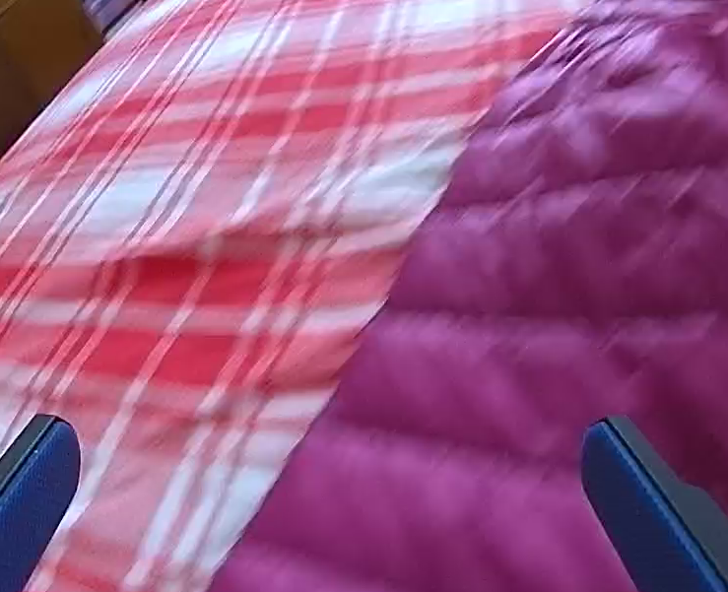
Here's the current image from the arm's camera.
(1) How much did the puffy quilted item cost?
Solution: I can't tell its price from a photo.
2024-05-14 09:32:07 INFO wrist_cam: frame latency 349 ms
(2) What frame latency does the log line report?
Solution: 349 ms
(3) i need the depth for the jacket seen at (x=716, y=306)
In centimeters, please. Just the number.
Solution: 13.6
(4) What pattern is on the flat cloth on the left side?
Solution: A plaid pattern
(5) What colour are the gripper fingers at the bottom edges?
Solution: The gripper fingers are blue with dark edges.
(6) How far off is the spot seen at (x=224, y=159) from whoever took this picture in centimeters? Just the number.
Solution: 30.2
